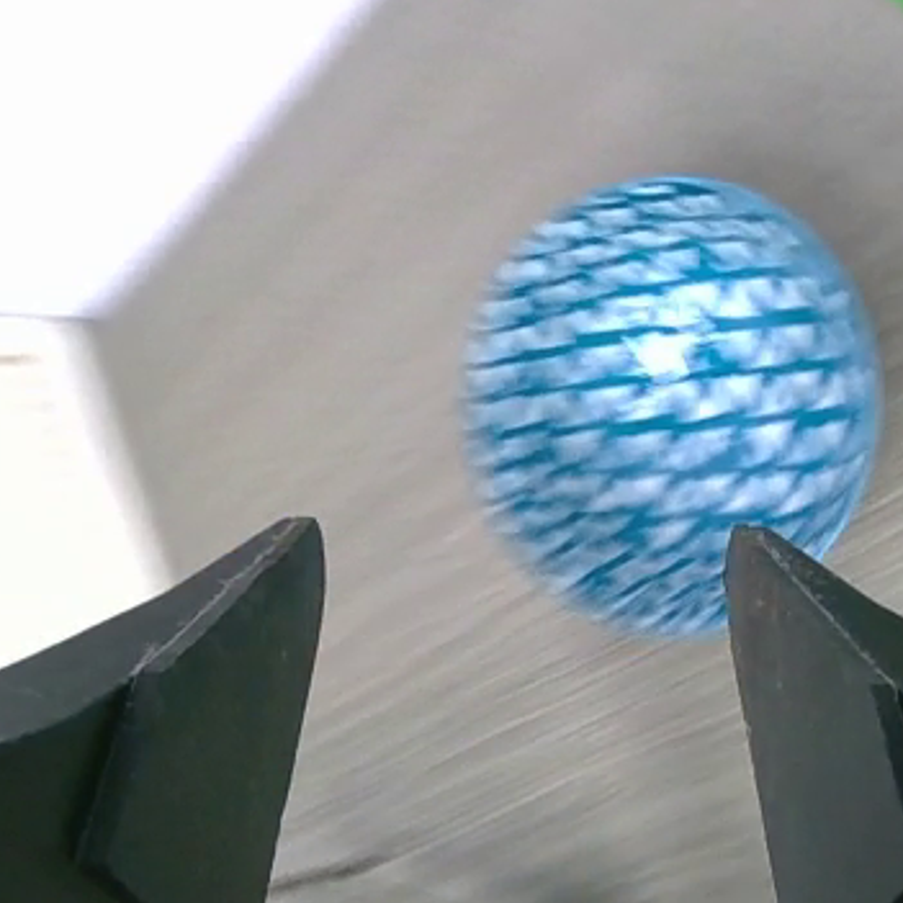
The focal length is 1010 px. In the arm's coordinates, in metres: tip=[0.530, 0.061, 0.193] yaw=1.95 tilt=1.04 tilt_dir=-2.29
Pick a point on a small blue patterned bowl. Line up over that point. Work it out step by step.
Small blue patterned bowl: at (675, 353)
Spot straight below the gripper: (824, 504)
Error right in the image ≈ -0.029 m
Error up in the image ≈ 0.036 m
Image right, in the arm's axes = (cos(yaw), sin(yaw)) = (cos(1.95), sin(1.95)) = (-0.370, 0.929)
Image up, in the arm's axes = (-sin(yaw), cos(yaw)) = (-0.929, -0.370)
Move = error right × image right + error up × image up = -0.029 × (-0.370, 0.929) + 0.036 × (-0.929, -0.370) = (-0.023, -0.040) m
Target = tip + move = (0.530, 0.061) + (-0.023, -0.040) = (0.507, 0.021) m
Distance to move = √((-0.023)² + (-0.040)²) = 0.046 m
Lined up to begin with (within 0.02 m)? 0.046 ≥ 0.02, so no
